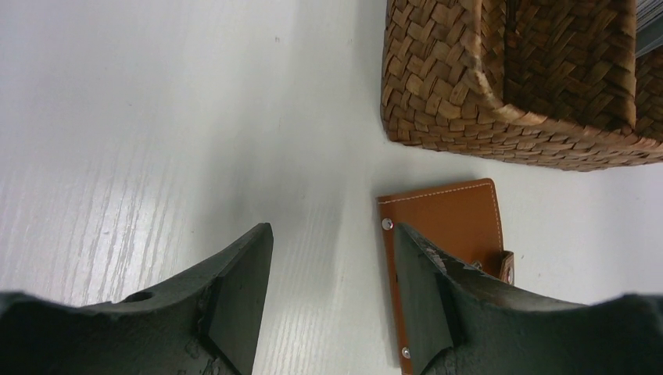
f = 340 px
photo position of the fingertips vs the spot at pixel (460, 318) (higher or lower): Higher
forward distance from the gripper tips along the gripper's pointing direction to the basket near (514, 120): 2.7 cm
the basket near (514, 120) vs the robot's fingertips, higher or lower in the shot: Higher
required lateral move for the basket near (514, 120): Right
